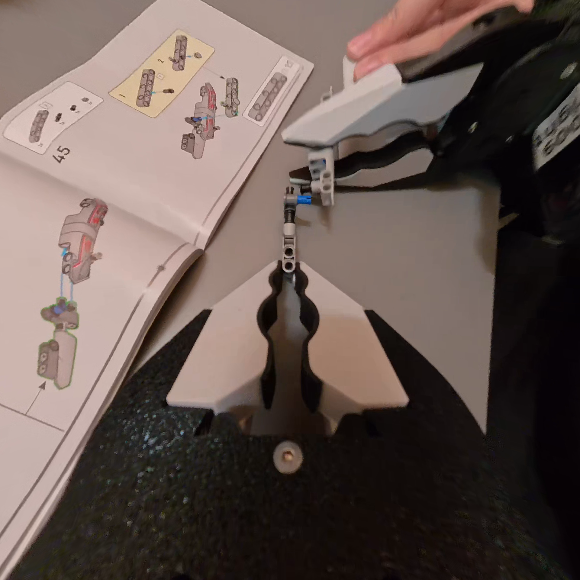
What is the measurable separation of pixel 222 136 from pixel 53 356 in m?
0.16

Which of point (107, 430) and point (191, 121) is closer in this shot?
point (107, 430)

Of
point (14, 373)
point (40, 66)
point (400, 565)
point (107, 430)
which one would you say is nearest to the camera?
point (400, 565)

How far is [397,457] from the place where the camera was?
0.164 ft

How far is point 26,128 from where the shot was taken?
13.7 centimetres

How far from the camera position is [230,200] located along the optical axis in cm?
15.6

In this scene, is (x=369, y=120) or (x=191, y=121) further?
(x=191, y=121)

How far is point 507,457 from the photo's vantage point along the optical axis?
0.562ft

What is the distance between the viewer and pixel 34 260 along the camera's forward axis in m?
0.11

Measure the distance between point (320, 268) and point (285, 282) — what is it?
0.03 metres

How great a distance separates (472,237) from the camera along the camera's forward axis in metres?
0.20

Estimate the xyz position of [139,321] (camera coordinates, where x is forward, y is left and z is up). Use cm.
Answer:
(11.4, 7.0, -1.5)

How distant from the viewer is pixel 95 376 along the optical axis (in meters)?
0.11

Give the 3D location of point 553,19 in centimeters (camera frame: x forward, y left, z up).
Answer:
(10.7, -11.6, 11.9)

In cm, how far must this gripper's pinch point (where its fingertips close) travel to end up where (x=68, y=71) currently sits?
19.3

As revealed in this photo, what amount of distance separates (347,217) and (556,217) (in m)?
0.12

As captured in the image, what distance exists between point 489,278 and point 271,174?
19.2cm

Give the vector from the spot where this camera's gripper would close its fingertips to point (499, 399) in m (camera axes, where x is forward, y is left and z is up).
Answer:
(0.027, -0.155, -0.095)

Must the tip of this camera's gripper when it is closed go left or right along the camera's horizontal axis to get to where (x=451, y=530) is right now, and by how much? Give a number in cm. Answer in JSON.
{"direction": "right", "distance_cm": 2.7}

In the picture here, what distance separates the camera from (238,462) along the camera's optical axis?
0.161ft

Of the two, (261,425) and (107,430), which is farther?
(261,425)

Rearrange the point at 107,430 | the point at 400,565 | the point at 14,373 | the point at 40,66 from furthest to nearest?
the point at 40,66
the point at 14,373
the point at 107,430
the point at 400,565

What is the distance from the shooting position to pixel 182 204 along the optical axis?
14.7cm

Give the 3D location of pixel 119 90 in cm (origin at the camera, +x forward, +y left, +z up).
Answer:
(16.1, 11.3, 13.2)

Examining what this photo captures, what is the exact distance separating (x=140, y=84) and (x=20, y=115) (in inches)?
2.81

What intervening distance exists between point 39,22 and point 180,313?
21.9 centimetres

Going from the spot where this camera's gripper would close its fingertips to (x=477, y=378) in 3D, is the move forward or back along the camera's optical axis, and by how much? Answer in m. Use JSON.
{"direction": "forward", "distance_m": 0.019}
